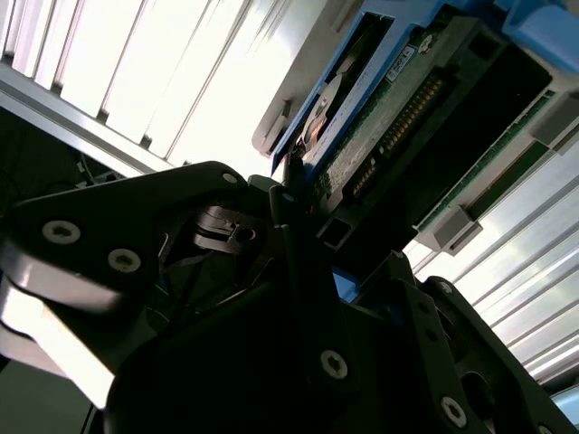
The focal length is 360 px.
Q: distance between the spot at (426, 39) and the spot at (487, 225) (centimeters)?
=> ~26.9 cm
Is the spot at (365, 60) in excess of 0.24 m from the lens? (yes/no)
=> No
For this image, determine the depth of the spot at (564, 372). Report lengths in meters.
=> ~0.421 m
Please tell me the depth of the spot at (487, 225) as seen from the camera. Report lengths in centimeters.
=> ~32.9 cm
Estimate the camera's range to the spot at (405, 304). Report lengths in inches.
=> ~3.8 in
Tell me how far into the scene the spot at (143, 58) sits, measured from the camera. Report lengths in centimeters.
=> ~27.5 cm
